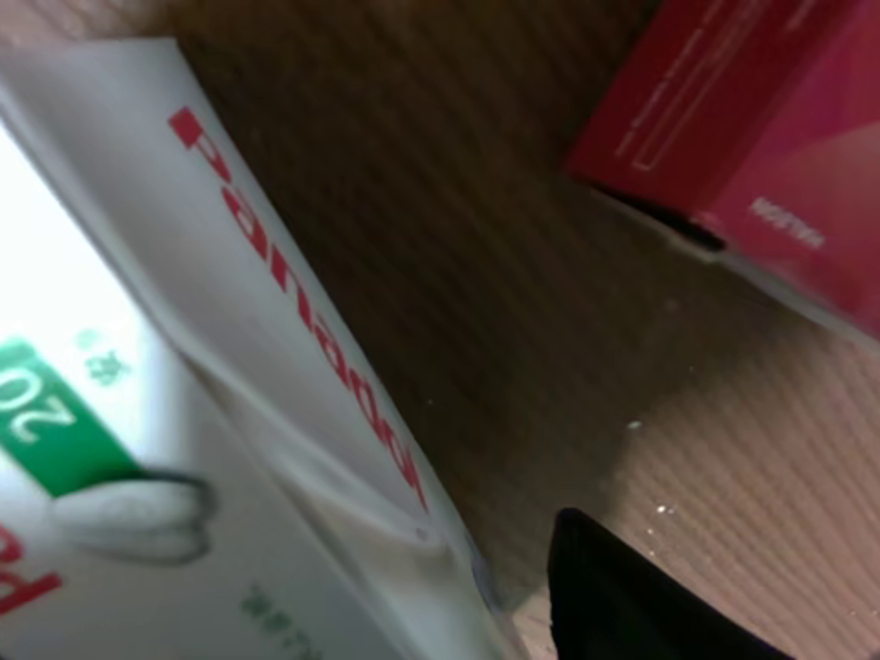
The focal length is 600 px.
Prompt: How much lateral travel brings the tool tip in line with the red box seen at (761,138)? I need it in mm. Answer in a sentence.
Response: The lateral offset of the red box seen at (761,138) from the gripper fingertips is 39 mm to the right.

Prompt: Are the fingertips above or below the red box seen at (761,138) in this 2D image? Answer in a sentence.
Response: In the 2D image, the fingertips are below the red box seen at (761,138).

